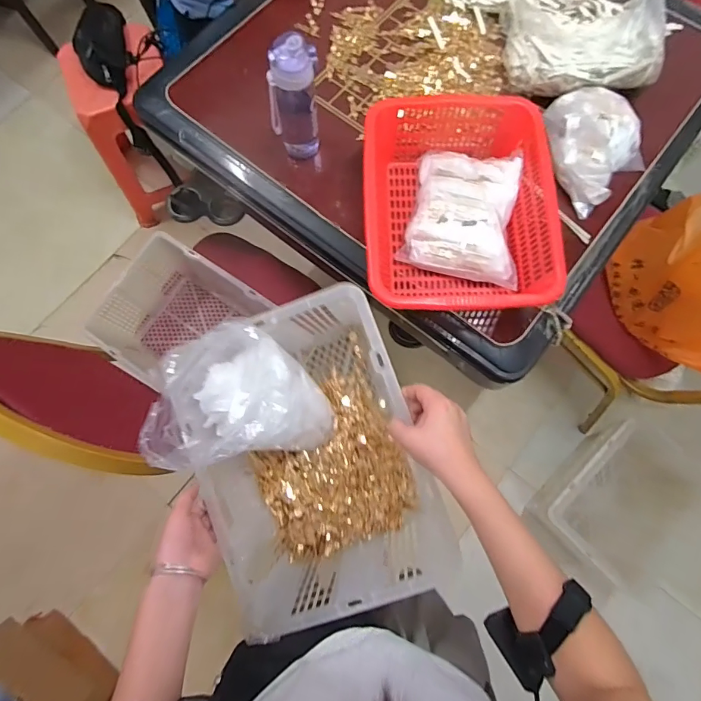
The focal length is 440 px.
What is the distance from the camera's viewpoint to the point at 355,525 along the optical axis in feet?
2.231

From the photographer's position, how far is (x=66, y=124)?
1.874 m

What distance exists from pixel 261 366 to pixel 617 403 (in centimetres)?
137.5

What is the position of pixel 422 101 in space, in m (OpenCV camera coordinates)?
(0.132, -0.456, 0.812)

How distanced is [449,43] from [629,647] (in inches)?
67.32

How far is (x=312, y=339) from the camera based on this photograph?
28.97 inches

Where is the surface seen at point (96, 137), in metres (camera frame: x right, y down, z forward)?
(-0.767, -0.643, 1.340)

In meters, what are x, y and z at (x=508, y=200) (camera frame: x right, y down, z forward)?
(0.283, -0.269, 0.793)

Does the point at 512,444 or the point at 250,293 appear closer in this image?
the point at 250,293

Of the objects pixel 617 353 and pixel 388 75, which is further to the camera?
pixel 617 353

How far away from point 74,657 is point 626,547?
1678mm

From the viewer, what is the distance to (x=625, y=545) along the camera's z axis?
4.370ft

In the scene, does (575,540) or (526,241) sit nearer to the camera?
(526,241)

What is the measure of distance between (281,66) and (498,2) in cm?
58.7

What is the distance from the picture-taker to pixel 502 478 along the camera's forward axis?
1.492 metres

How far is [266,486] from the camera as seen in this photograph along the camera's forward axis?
689 mm

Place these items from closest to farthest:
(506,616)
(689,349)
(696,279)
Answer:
(506,616) < (696,279) < (689,349)

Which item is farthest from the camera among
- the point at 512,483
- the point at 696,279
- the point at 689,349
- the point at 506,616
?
the point at 512,483

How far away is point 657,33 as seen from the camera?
2.747ft

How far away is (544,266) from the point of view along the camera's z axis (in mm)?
710

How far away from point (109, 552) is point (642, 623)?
67.69 inches

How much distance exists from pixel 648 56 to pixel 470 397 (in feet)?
3.237

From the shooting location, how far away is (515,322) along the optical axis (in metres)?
0.789
